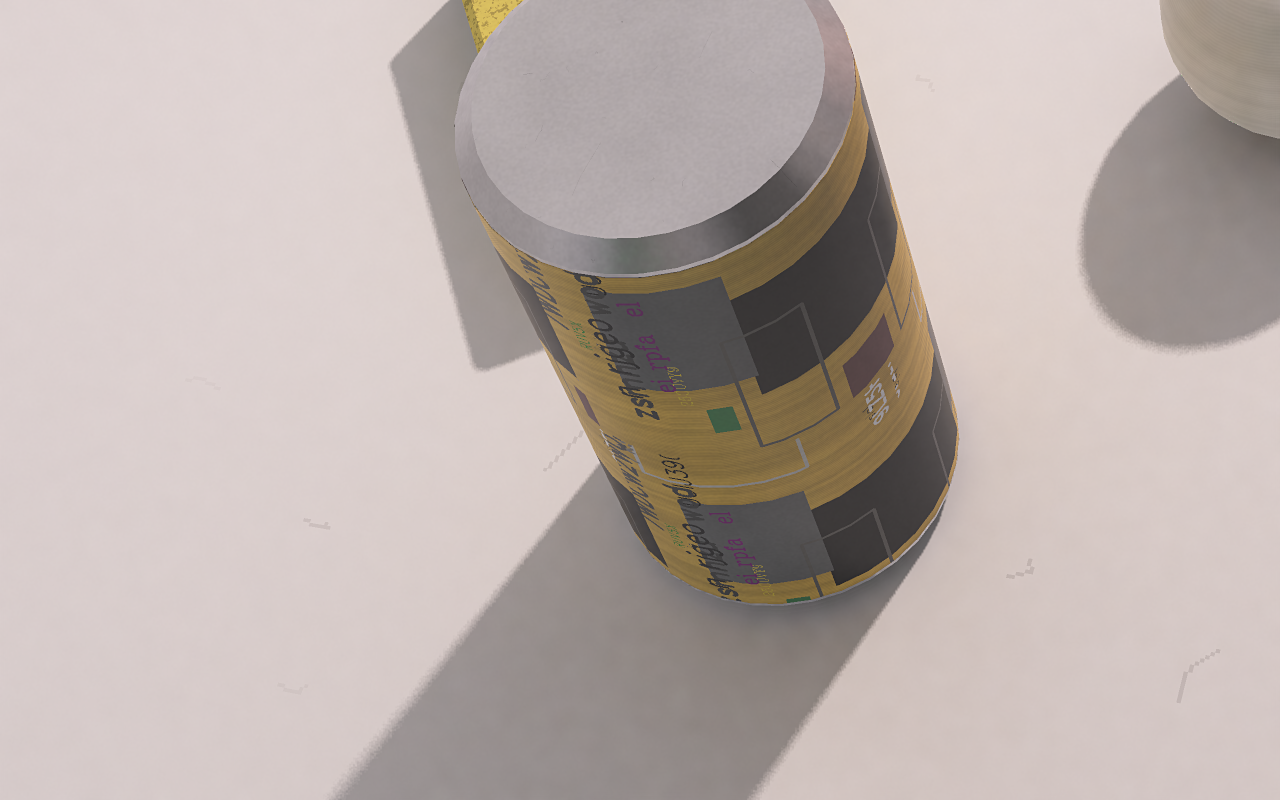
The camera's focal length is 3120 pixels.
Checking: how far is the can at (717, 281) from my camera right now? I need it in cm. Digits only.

48.7

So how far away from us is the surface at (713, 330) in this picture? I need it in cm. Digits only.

49.8

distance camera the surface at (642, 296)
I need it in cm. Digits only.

48.9

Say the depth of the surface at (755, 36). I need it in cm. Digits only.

49.7

